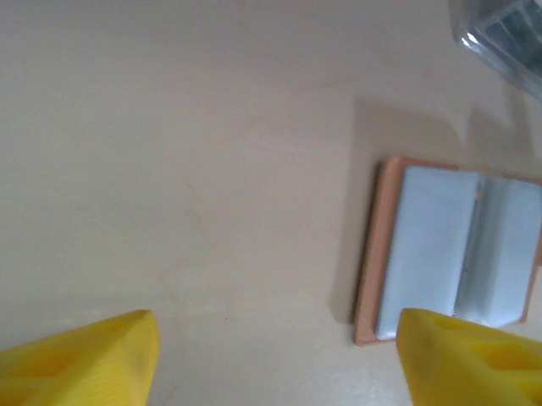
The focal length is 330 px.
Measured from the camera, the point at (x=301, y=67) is 147 millimeters away.
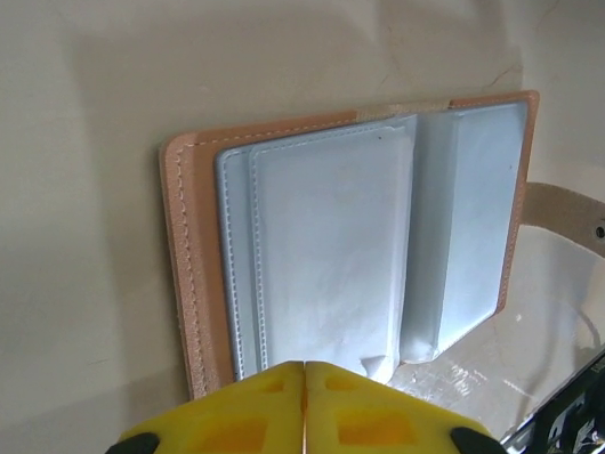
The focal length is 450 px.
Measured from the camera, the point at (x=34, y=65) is 81 millimeters away.
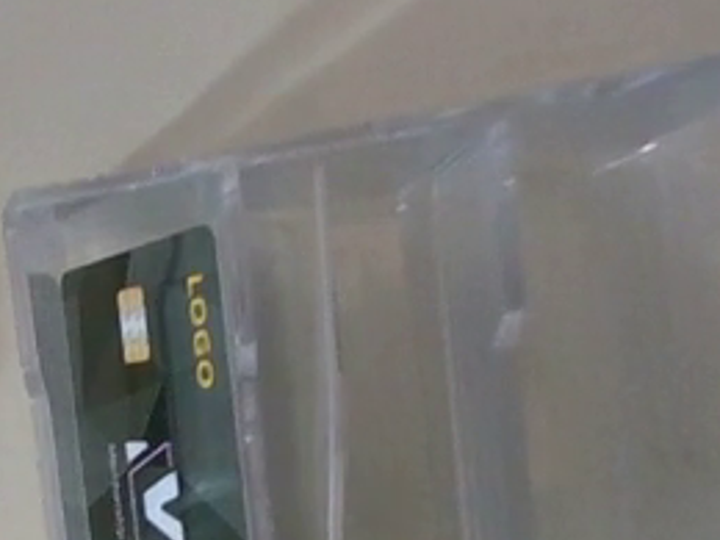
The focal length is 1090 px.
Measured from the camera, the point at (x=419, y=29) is 182 millimeters away.
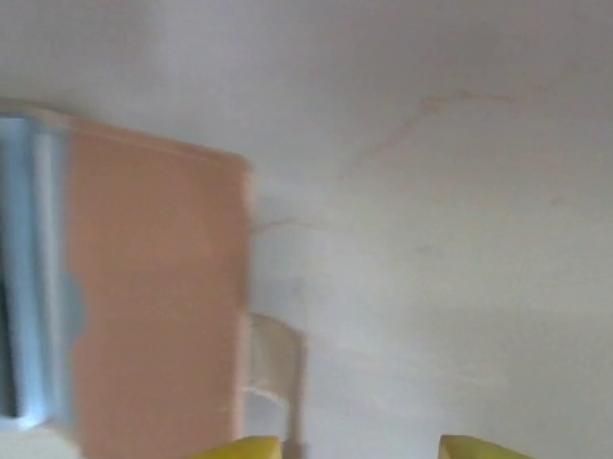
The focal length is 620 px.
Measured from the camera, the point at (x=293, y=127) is 167 millimeters away.
